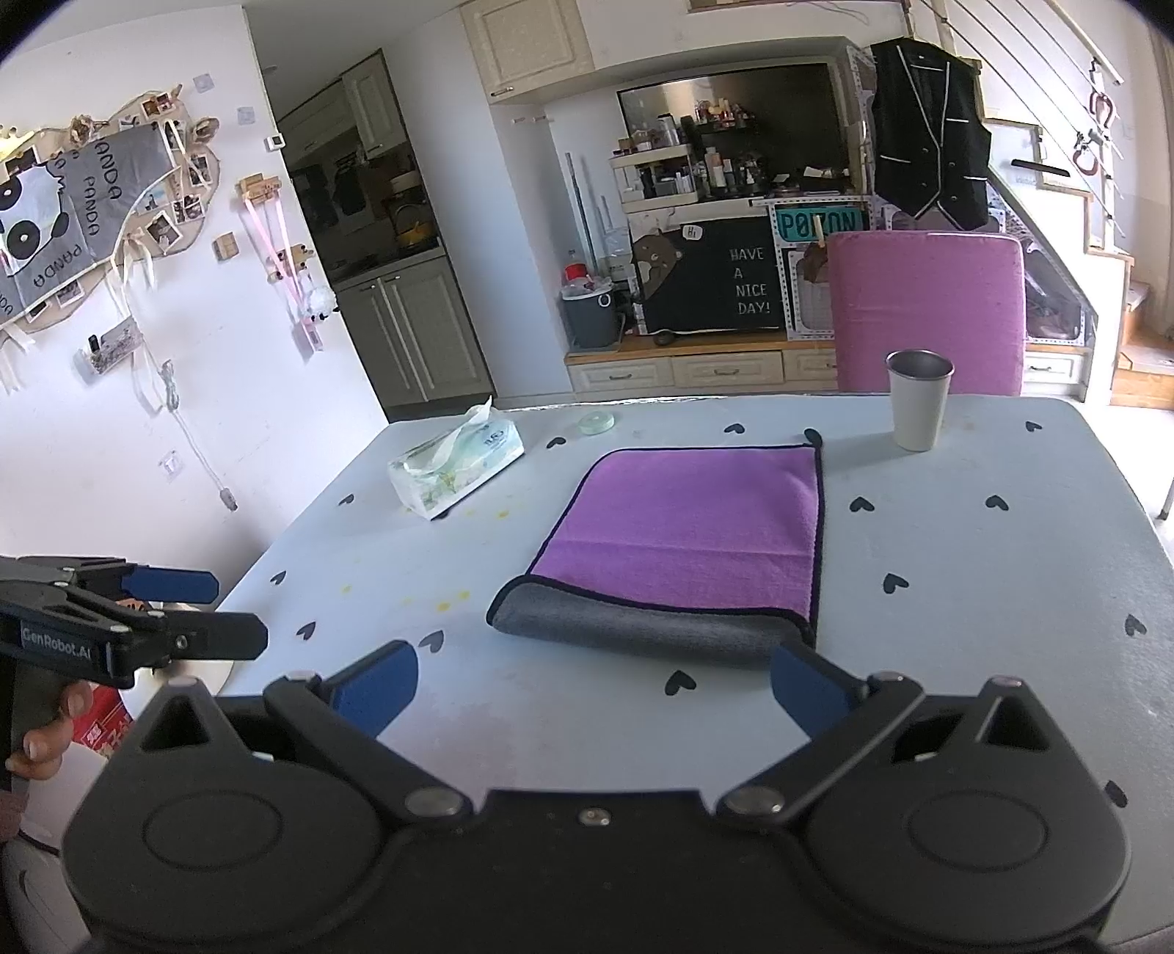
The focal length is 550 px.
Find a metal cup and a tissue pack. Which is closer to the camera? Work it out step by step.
Metal cup: pixel (919, 376), depth ≈ 56.4 cm
Tissue pack: pixel (450, 465), depth ≈ 70.8 cm
Comparison: 56.4 < 70.8
Answer: metal cup
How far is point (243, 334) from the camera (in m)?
1.073
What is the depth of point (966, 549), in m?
0.443
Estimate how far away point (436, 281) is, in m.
2.451
